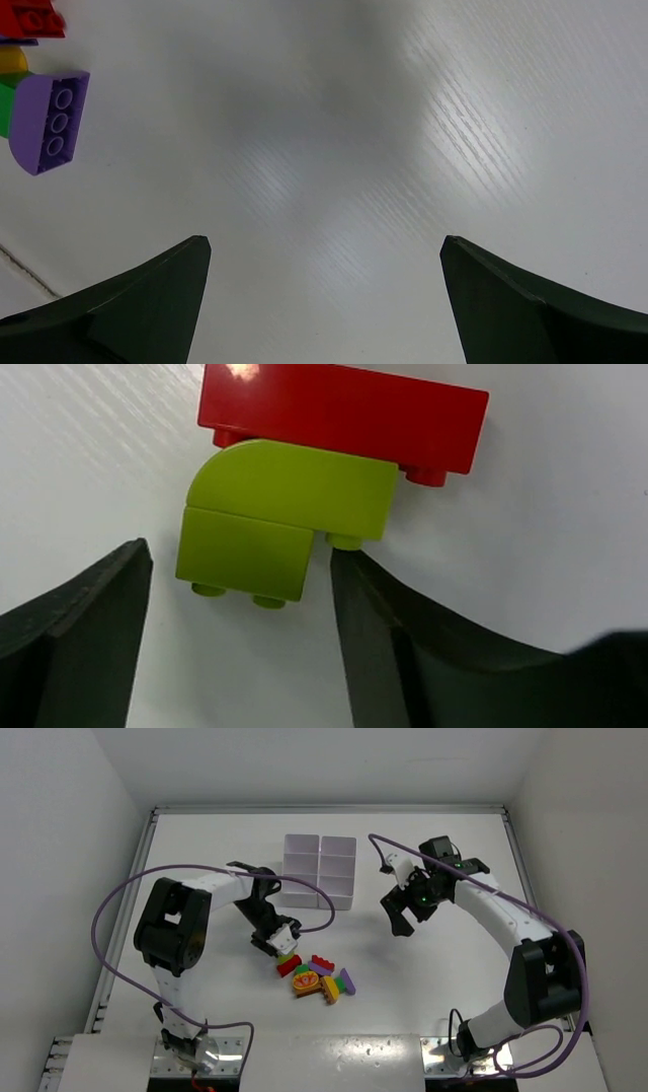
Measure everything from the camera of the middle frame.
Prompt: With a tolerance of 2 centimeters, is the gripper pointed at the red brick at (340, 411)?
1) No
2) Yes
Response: 1)

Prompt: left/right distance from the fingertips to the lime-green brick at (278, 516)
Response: Right: 1.0 centimeters

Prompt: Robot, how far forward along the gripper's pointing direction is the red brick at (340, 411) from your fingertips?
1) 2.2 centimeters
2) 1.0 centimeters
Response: 2)

